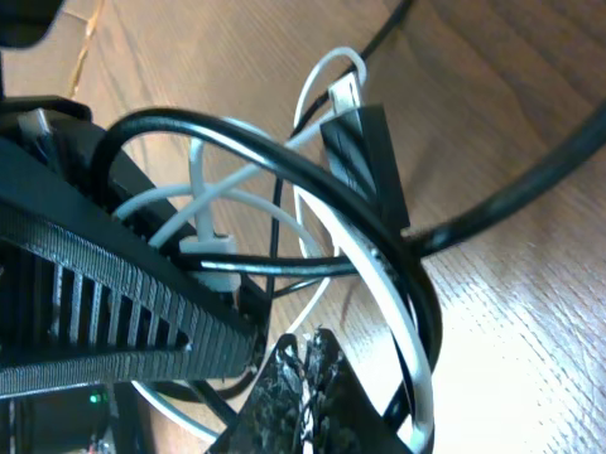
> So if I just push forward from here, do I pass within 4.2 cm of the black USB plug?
no
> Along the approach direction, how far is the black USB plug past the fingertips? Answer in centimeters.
1.2
